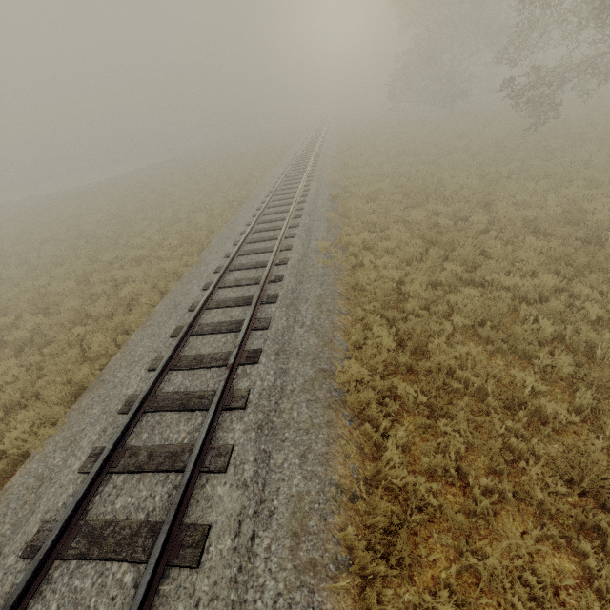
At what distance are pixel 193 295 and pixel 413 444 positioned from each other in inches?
277

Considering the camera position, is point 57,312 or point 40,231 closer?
point 57,312

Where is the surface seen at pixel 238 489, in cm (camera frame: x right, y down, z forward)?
(-92, 255, 422)

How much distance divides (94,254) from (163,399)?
13.6m

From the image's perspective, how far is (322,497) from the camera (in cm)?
410

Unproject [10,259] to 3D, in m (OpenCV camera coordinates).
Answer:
(-16.04, -2.47, 16.64)

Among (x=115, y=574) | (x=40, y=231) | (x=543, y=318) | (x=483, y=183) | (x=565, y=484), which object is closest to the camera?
(x=115, y=574)

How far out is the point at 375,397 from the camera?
521 cm

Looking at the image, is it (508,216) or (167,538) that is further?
(508,216)

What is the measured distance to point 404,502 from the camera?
4.34 meters

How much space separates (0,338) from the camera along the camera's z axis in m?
10.1

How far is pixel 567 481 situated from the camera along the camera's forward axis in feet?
13.8

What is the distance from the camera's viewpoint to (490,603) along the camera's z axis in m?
3.39

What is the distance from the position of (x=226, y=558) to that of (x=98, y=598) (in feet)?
4.83

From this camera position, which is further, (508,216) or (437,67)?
(437,67)

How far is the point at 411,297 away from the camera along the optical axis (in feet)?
26.5

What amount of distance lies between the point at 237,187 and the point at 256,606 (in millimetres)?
21887

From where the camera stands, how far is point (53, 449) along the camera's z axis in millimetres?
5516

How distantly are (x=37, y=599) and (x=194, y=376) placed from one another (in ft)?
11.3

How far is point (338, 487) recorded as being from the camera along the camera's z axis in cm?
426

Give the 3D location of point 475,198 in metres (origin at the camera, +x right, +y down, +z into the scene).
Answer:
(6.74, -4.21, 12.08)

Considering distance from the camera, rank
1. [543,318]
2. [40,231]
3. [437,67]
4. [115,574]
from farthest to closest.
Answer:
[437,67] > [40,231] > [543,318] > [115,574]

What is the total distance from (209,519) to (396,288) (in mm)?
6660
